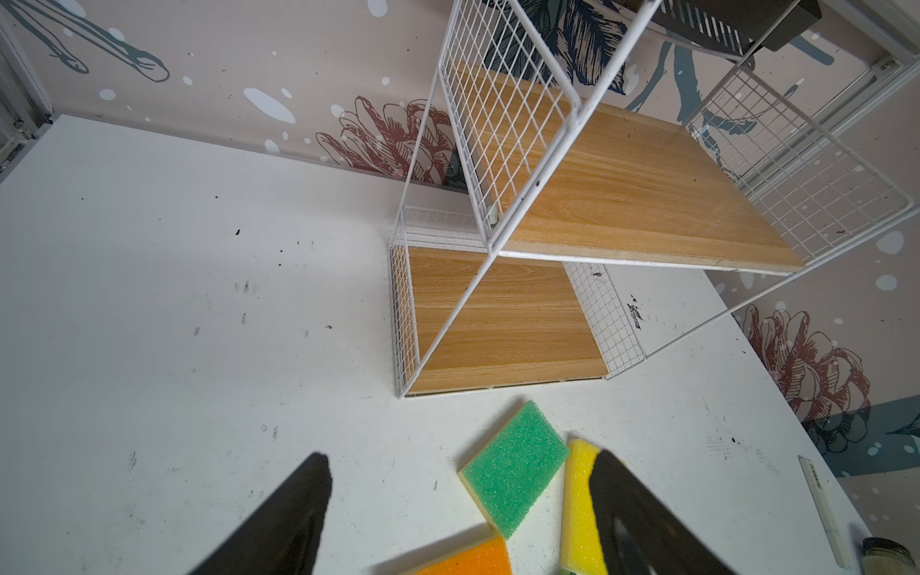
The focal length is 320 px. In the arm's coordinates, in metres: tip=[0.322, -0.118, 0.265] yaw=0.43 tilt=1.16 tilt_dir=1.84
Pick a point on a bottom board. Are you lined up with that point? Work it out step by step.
Bottom board: pixel (502, 319)
Spot straight below the gripper: (355, 525)
Gap right in the image ≈ 0.154 m
Gap up in the image ≈ 0.216 m
Image right, in the arm's axes = (cos(yaw), sin(yaw)) = (cos(0.43), sin(0.43)) = (0.909, 0.417)
Image up, in the arm's axes = (-sin(yaw), cos(yaw)) = (-0.417, 0.909)
Move = gap right × image right + gap up × image up = 0.154 × (0.909, 0.417) + 0.216 × (-0.417, 0.909) = (0.050, 0.261) m
Target = tip + move = (0.322, -0.118) + (0.050, 0.261) = (0.372, 0.143) m
Distance to move = √(0.050² + 0.261²) = 0.266 m
Lined up (within 0.02 m)? 0.266 ≥ 0.02, so no
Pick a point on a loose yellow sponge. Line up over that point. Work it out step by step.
Loose yellow sponge: pixel (578, 497)
Spot straight below the gripper: (355, 525)
Gap right in the image ≈ 0.223 m
Gap up in the image ≈ 0.024 m
Image right, in the arm's axes = (cos(yaw), sin(yaw)) = (cos(0.43), sin(0.43)) = (0.909, 0.417)
Image up, in the arm's axes = (-sin(yaw), cos(yaw)) = (-0.417, 0.909)
Move = gap right × image right + gap up × image up = 0.223 × (0.909, 0.417) + 0.024 × (-0.417, 0.909) = (0.193, 0.115) m
Target = tip + move = (0.322, -0.118) + (0.193, 0.115) = (0.515, -0.003) m
Distance to move = √(0.193² + 0.115²) = 0.225 m
Already lined up (within 0.02 m)? 0.225 ≥ 0.02, so no
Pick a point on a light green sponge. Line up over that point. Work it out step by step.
Light green sponge: pixel (513, 467)
Spot straight below the gripper: (355, 525)
Gap right in the image ≈ 0.149 m
Gap up in the image ≈ 0.046 m
Image right, in the arm's axes = (cos(yaw), sin(yaw)) = (cos(0.43), sin(0.43)) = (0.909, 0.417)
Image up, in the arm's axes = (-sin(yaw), cos(yaw)) = (-0.417, 0.909)
Move = gap right × image right + gap up × image up = 0.149 × (0.909, 0.417) + 0.046 × (-0.417, 0.909) = (0.116, 0.104) m
Target = tip + move = (0.322, -0.118) + (0.116, 0.104) = (0.438, -0.014) m
Distance to move = √(0.116² + 0.104²) = 0.156 m
Already lined up (within 0.02 m)? 0.156 ≥ 0.02, so no
